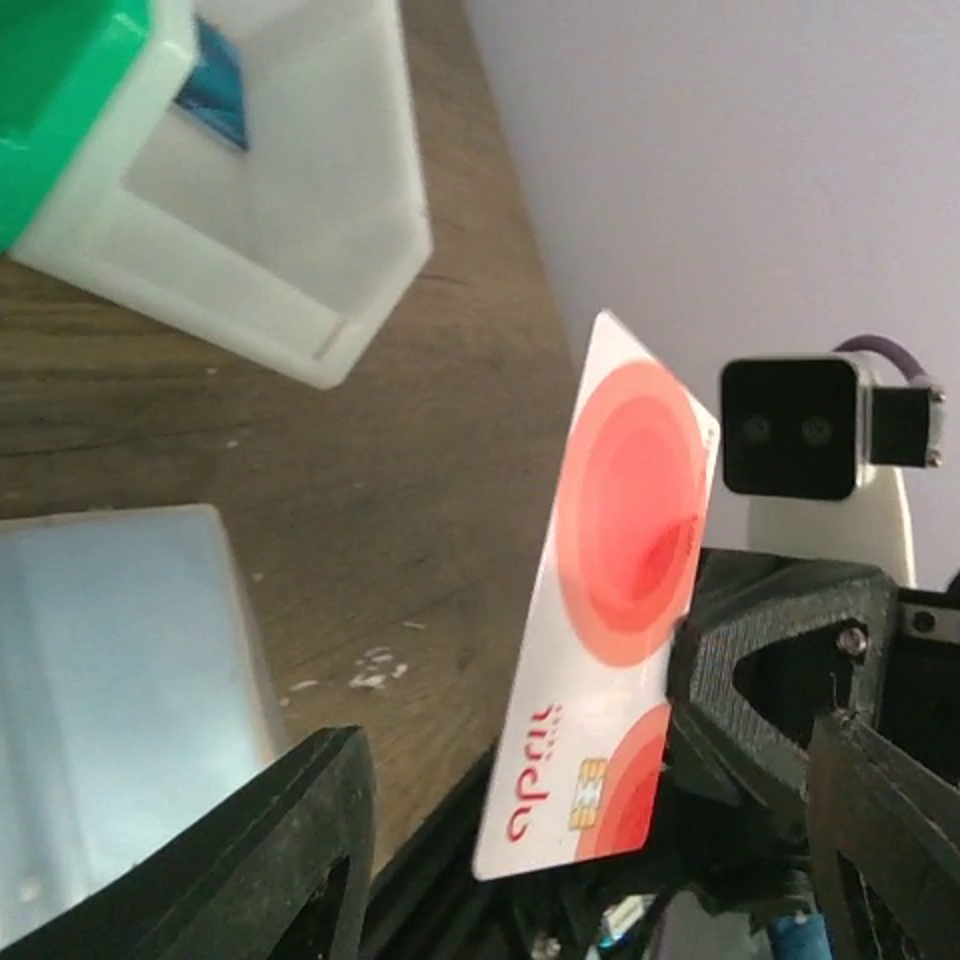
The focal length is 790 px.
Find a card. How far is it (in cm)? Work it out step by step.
Location: (585, 731)
Edges: (557, 864), (661, 367)
Size in the image = sqrt((661 - 557)**2 + (864 - 367)**2) = 508 px
Real size ~ 8.6 cm
Depth = focal length * real size / size in the image = 790 * 8.6 / 508 = 13.4 cm
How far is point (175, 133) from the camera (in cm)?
29.3
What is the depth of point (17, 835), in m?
0.18
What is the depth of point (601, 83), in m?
0.68
